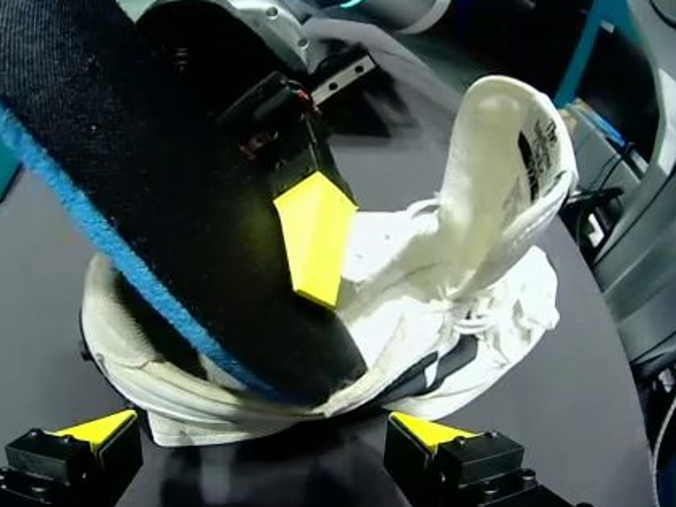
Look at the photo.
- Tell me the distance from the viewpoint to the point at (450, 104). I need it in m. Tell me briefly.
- It's about 0.483 m away.
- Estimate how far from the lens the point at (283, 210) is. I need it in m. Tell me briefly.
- 0.115 m.
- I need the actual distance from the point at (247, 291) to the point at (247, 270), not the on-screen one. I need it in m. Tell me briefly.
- I'd say 0.006 m.
